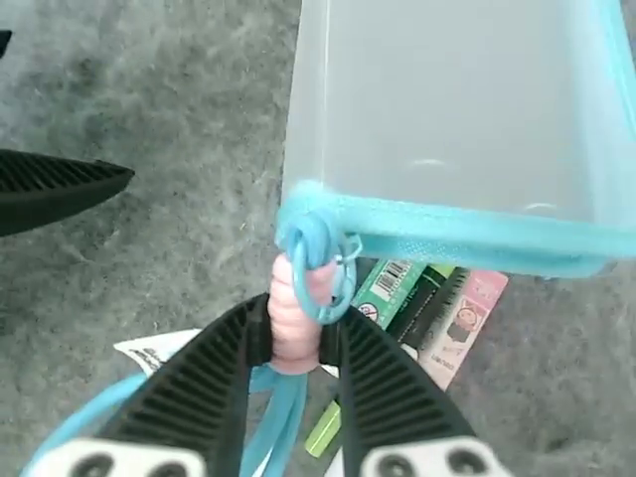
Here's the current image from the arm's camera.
**Question:** Need to know if the spot at (381,461) is further from the camera than the spot at (288,376). Answer yes or no.
**Answer:** No

**Question:** how far away is the spot at (109,141) from the camera in this shot
**Answer:** About 0.196 m from the camera.

**Question:** how far between the spot at (109,141) and the spot at (381,461)
**Answer:** 0.178 m

**Question:** what is distance of the spot at (286,325) to the camera
**Answer:** 0.122 m.

**Question:** Depth estimate for the spot at (311,261), please.
**Answer:** 0.119 m.

**Question:** Give the depth of the spot at (302,265) relative to the camera.
**Answer:** The camera is 0.118 m from the spot at (302,265).

